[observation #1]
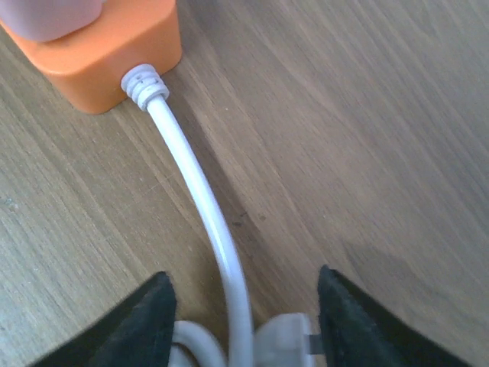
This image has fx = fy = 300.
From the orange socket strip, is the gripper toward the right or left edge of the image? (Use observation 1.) right
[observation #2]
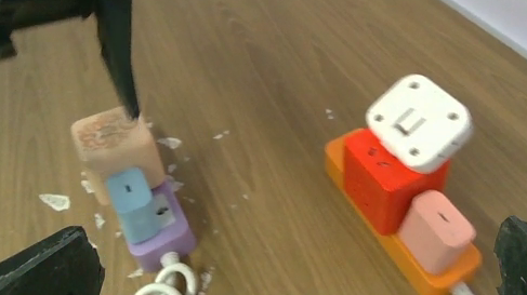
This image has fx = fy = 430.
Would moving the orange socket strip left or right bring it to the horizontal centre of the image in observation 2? left
